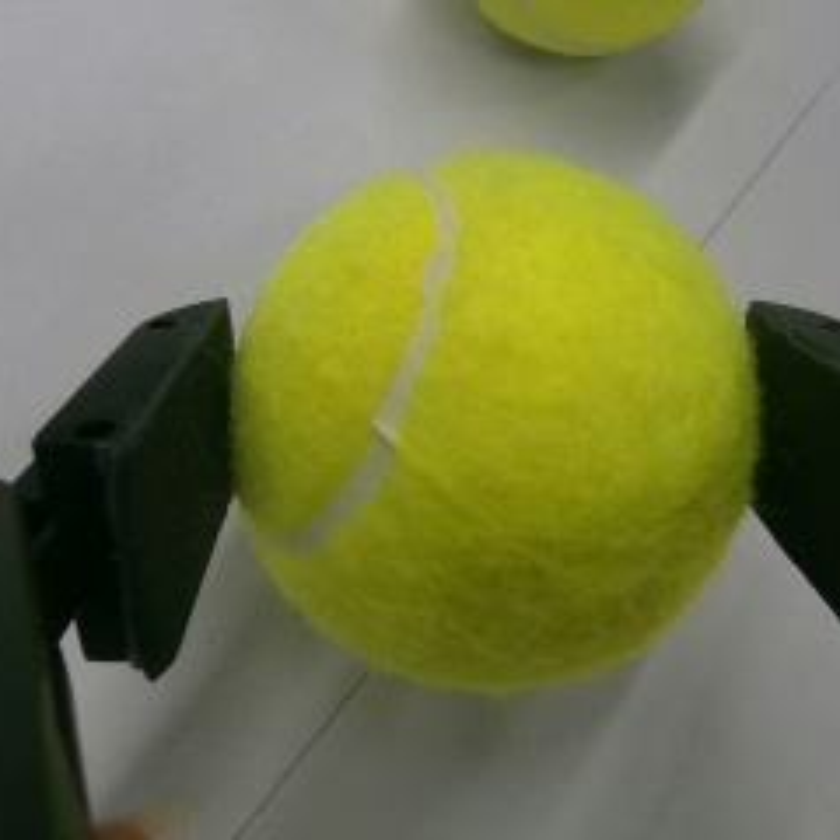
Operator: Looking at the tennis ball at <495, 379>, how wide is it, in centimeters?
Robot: 6.4
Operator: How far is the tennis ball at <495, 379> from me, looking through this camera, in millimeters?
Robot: 78
